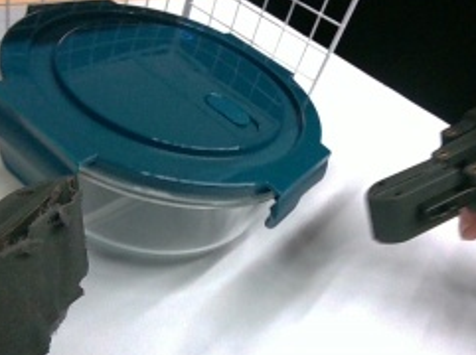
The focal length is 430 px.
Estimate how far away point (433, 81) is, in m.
0.744
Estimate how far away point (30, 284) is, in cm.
7.0
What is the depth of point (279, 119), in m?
0.229
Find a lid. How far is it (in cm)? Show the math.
Position in the image: (133, 91)
Edge pixels: (1, 60), (325, 148)
Size in pixels = sqrt((325 - 1)^2 + (148 - 60)^2) = 336 px
Physical size ≈ 15.4 cm
Depth = focal length * physical size / size in pixels = 430 * 15.4 / 336 = 19.7 cm
